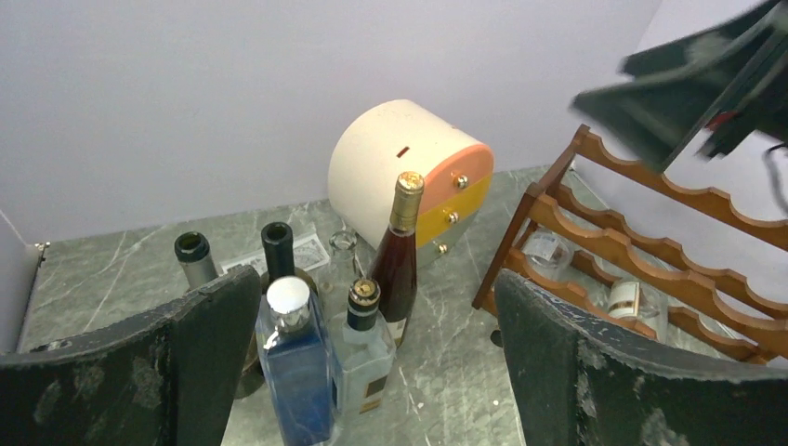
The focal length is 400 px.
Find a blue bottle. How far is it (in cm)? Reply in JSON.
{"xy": [294, 352], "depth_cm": 33.2}
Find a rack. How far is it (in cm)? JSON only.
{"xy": [693, 283], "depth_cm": 43.7}
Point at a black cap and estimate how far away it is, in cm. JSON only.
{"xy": [192, 248], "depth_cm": 36.5}
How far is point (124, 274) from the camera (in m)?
0.660
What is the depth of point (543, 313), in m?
0.102
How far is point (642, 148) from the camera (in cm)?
26.4
